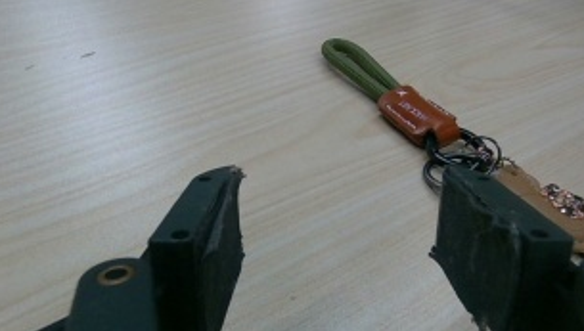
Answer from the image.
The brown flat charm located at 571,211 — depth?
Answer: 6.0in
What's the distance from my viewpoint to the spot at 276,205?
Answer: 6.5in
Camera-wise, the spot at 73,62 or the spot at 424,215, which is closer?
Answer: The spot at 424,215
Along the viewing direction, how far away is the spot at 458,33?
Answer: 11.0in
Guess how far the spot at 14,115 is from the lens.
Answer: 8.3in
Which is closer to where the photo was taken from, the spot at 416,263 or the spot at 523,220?
Answer: The spot at 523,220
